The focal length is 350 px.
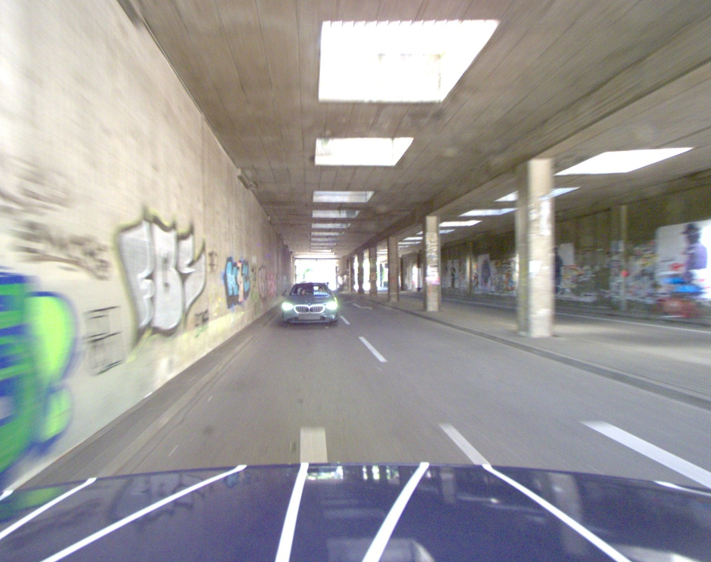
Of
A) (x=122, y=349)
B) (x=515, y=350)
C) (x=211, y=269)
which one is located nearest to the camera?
(x=122, y=349)

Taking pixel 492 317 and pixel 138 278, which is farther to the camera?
pixel 492 317

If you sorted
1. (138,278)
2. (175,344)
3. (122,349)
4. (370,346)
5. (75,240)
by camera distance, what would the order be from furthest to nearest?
1. (370,346)
2. (175,344)
3. (138,278)
4. (122,349)
5. (75,240)

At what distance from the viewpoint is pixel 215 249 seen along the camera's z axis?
25.3 feet

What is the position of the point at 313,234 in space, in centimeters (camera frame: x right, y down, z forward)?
(-339, -350, 2642)

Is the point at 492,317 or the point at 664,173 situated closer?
the point at 664,173

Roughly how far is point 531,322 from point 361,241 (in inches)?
872

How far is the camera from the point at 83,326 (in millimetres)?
2993

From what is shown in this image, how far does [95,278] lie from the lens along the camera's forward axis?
10.5 feet

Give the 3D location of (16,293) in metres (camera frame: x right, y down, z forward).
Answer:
(-2.47, 0.09, 2.24)

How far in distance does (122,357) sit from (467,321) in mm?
11474

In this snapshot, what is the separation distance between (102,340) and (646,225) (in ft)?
62.1

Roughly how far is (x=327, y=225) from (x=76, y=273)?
59.3ft

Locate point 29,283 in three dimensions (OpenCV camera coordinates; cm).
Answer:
(-250, 2, 237)

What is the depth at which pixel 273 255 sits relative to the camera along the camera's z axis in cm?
2042

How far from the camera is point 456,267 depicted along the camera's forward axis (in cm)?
3425

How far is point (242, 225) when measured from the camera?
1094 cm

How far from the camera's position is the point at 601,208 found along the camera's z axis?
17823mm

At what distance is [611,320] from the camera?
15634 mm

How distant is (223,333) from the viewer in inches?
326

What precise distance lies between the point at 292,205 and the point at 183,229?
9.78 m

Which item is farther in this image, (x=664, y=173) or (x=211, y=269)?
(x=664, y=173)

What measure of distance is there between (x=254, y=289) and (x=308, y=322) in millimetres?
3234
